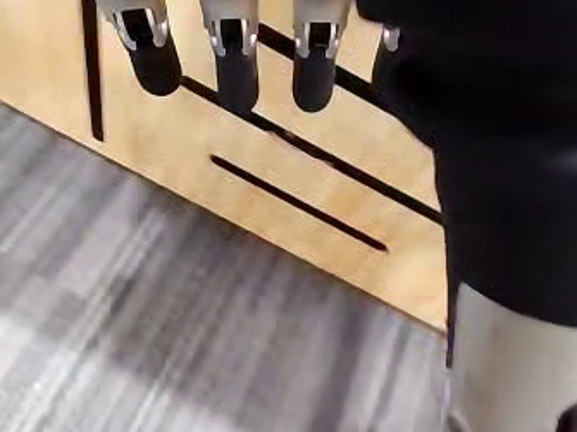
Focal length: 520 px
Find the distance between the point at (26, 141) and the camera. Somewhere near 27.4 in.
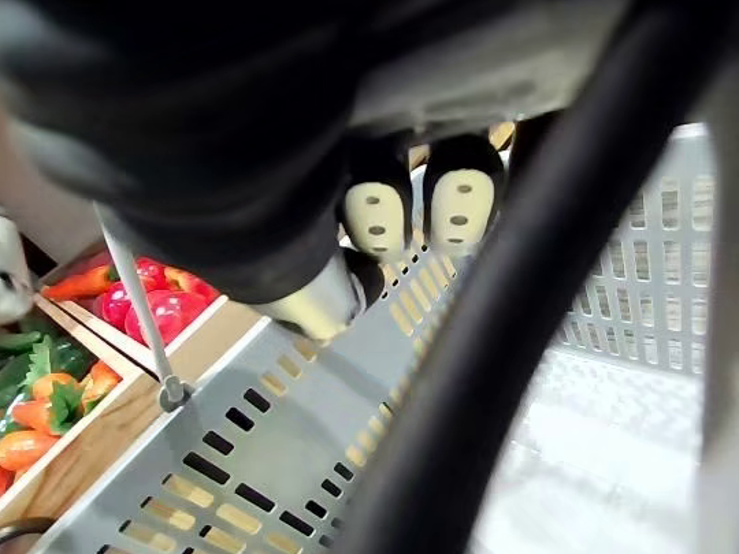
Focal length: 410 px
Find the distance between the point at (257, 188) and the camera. Somewhere near 2.4 in.
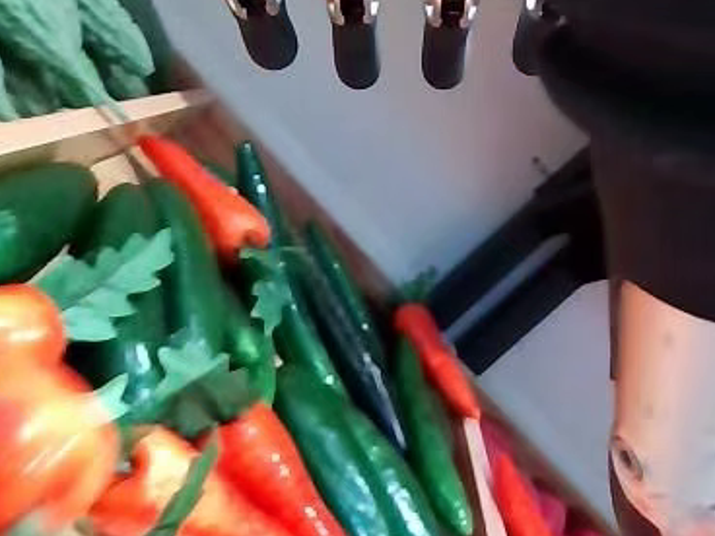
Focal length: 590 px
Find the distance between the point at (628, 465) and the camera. Somewhere near 4.3 in.
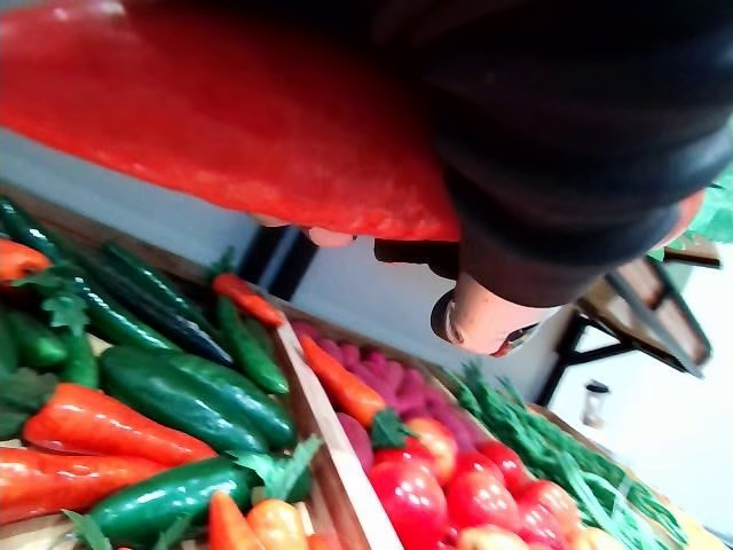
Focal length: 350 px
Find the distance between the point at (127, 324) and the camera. Somewhere near 14.4 in.
